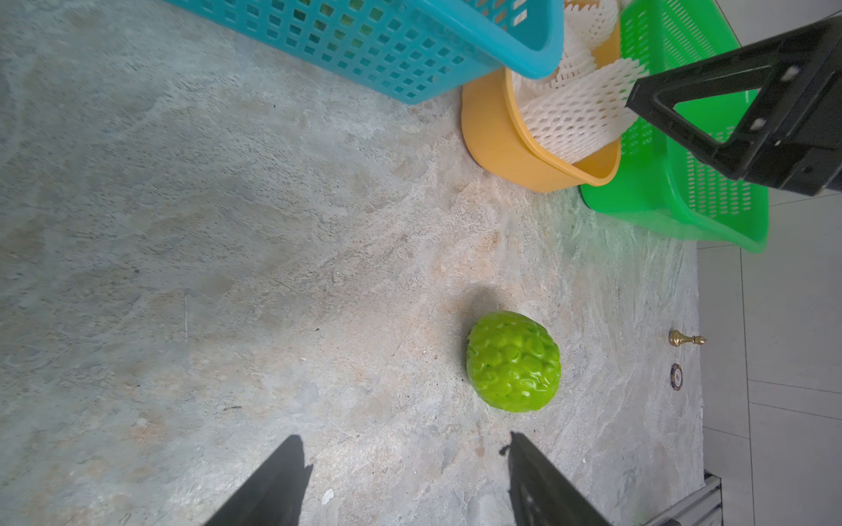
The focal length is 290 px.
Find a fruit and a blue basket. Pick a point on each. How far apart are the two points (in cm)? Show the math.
Fruit: pixel (513, 349), depth ≈ 20.9 cm
Blue basket: pixel (410, 48), depth ≈ 16.6 cm
Offset across the image ≈ 18.5 cm
Depth offset = 20.9 - 16.6 = 4.3 cm
Distance = √(offset across the image² + depth offset²) = √(18.5² + 4.3²) = 19.0 cm
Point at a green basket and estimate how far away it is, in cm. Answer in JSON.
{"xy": [668, 192], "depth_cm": 26.4}
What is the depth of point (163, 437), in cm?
14.8
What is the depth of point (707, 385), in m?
0.559
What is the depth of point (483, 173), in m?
0.275
